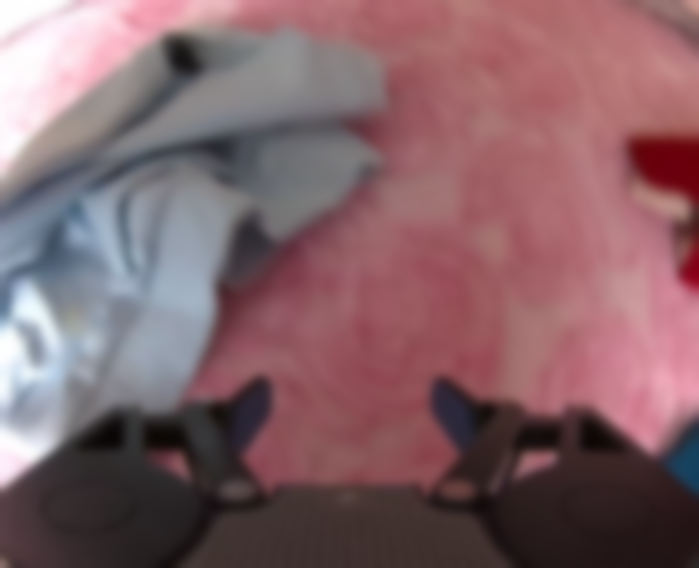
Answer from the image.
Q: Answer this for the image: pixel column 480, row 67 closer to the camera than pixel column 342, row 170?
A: no
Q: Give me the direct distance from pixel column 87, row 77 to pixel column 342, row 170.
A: about 36.2 cm
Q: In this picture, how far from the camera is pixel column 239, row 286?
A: about 21.9 cm
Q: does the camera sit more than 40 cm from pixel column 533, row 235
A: no
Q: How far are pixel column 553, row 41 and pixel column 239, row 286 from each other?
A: about 38.2 cm
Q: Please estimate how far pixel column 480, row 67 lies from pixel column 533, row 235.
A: about 16.4 cm
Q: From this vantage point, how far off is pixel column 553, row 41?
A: about 27.9 cm
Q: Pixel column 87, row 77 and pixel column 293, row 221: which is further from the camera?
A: pixel column 87, row 77
